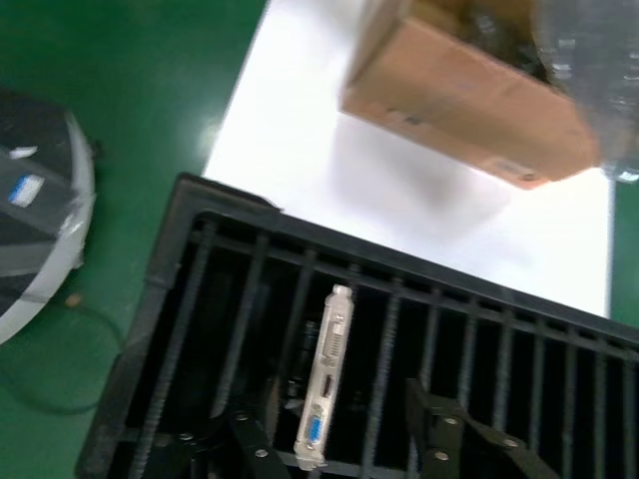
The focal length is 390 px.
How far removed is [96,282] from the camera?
100.6 cm

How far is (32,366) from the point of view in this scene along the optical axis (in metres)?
0.925

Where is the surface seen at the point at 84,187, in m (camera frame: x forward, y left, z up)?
(0.806, 0.493, 0.114)

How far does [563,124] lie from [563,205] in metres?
0.214

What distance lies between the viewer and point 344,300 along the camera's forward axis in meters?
0.286

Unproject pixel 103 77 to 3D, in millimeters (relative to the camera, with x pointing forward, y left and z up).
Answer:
(1118, 630, 476)

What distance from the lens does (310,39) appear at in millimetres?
508

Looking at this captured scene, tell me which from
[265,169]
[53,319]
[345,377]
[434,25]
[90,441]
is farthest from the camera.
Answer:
[53,319]

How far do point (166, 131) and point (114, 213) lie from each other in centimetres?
28.5

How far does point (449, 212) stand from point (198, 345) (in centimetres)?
35.5

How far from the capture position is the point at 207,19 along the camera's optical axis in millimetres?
1266

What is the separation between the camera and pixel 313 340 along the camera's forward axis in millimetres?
293

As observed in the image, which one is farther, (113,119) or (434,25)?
(113,119)

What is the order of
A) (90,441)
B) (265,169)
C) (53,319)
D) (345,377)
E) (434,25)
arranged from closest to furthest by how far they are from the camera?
(90,441)
(345,377)
(265,169)
(434,25)
(53,319)

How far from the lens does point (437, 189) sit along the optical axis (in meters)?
0.523

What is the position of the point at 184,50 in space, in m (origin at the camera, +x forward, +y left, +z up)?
(1.218, 0.431, 0.602)

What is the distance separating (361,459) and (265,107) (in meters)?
0.382

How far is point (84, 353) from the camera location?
965 millimetres

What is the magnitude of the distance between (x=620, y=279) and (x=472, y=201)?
1509 millimetres

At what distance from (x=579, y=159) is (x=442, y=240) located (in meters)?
0.188

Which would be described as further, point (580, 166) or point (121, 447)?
point (580, 166)

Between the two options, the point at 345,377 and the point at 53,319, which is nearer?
the point at 345,377

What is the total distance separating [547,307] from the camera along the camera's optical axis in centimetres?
35.0
